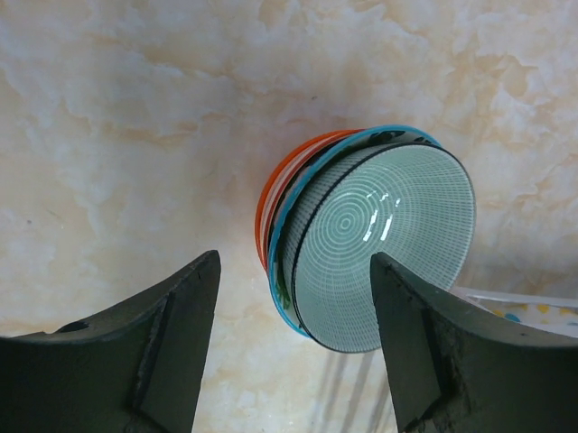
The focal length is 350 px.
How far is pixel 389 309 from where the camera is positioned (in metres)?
0.120

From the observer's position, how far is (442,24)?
0.838ft

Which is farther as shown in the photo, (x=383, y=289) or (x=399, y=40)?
(x=399, y=40)

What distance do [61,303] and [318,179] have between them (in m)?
0.202

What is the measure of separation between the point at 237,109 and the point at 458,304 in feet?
0.623

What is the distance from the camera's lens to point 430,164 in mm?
177

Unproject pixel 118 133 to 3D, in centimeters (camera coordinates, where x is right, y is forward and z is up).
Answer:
(-11.0, 22.0, 5.2)

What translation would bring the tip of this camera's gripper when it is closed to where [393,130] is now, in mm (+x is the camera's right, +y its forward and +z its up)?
(46, 15, 60)

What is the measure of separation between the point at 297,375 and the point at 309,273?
16.0 cm

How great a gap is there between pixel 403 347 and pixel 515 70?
27.5 cm

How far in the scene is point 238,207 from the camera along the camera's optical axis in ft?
0.824

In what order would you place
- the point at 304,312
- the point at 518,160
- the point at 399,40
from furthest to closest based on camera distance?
the point at 518,160, the point at 399,40, the point at 304,312

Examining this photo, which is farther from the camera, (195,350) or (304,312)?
(304,312)

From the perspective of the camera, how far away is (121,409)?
69mm

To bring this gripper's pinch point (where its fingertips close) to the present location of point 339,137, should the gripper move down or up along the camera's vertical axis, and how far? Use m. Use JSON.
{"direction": "up", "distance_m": 0.059}

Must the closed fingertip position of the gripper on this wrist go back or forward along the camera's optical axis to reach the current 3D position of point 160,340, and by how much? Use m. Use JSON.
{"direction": "back", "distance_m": 0.064}

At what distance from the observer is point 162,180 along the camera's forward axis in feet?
0.767

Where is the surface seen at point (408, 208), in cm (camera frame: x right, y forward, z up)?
(6.6, 20.4, 0.5)

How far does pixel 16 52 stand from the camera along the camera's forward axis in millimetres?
198

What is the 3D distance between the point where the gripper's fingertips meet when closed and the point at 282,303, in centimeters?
2.9

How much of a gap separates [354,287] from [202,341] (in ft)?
0.352

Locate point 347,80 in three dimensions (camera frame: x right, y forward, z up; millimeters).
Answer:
(38, 248, 96)

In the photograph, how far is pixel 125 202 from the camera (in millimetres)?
231

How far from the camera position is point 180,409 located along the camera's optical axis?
9.9 cm

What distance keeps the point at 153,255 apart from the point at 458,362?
0.218 metres

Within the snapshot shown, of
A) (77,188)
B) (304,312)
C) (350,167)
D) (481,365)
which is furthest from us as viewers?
(77,188)

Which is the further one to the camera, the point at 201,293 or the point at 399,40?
the point at 399,40
